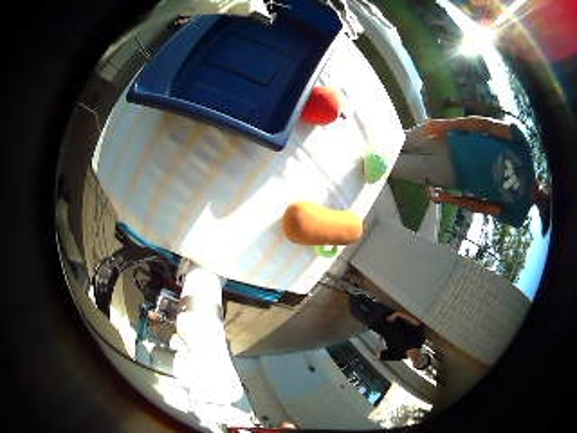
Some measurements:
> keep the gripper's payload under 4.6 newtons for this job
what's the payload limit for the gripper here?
4.6 newtons
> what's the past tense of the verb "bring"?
the past tense of "bring" is "brought".
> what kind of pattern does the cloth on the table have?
faint yellowish stripes
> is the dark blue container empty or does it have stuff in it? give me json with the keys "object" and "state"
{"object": "dark blue container", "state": "empty"}
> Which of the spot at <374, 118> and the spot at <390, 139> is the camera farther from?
the spot at <390, 139>
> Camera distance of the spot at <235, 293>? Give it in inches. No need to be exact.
14 in
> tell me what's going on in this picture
a fisheye view looks down on a cloth-covered table outdoors with a blue container and a few red, orange and green items on it, and people nearby.
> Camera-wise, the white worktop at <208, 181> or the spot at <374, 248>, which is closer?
the white worktop at <208, 181>
